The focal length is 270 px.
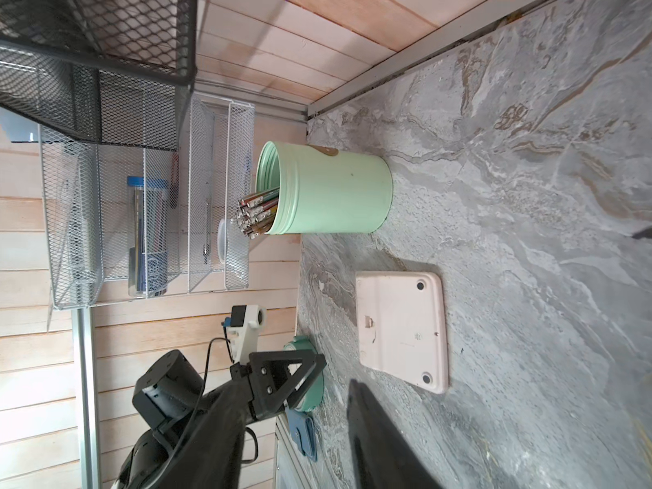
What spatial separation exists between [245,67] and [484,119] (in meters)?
0.386

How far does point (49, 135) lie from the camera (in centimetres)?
33.0

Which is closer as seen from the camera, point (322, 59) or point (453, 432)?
point (453, 432)

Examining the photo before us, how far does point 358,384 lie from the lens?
93mm

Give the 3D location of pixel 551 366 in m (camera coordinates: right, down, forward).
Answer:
(0.170, 0.087, 0.229)

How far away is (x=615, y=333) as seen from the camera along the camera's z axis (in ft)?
0.654

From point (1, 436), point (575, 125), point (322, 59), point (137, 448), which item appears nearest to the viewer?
point (575, 125)

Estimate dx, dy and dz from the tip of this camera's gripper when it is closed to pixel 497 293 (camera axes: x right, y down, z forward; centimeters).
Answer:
(16.0, -0.9, 16.6)

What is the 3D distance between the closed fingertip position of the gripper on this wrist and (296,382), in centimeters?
24.7

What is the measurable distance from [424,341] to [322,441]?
369 mm

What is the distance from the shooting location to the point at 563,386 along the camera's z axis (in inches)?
8.81

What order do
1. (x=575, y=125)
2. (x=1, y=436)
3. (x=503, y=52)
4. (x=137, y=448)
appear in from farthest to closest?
(x=1, y=436), (x=137, y=448), (x=503, y=52), (x=575, y=125)

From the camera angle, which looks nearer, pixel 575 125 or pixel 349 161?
pixel 575 125

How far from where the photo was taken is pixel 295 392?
0.335m

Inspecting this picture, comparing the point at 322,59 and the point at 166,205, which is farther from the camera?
the point at 166,205

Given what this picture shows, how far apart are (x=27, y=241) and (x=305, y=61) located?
1.852 feet

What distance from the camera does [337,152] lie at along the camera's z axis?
0.342 m

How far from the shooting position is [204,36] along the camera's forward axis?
1.231 ft

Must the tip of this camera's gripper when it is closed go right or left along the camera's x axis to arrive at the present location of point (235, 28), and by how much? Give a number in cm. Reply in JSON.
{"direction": "left", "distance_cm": 11.4}

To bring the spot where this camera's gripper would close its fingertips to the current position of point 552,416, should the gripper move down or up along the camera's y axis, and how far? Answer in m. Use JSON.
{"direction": "down", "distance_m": 0.073}

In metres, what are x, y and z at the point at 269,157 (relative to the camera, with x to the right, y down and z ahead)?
(-0.073, -0.103, 0.340)

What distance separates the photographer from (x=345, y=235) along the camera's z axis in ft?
1.543

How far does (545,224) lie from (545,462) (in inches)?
6.81

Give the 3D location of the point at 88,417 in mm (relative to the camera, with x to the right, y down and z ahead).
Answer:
(-479, 326, 507)

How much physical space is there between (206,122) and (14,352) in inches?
21.15

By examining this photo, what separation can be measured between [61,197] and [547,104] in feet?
1.842

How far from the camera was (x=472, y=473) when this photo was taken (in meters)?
0.287
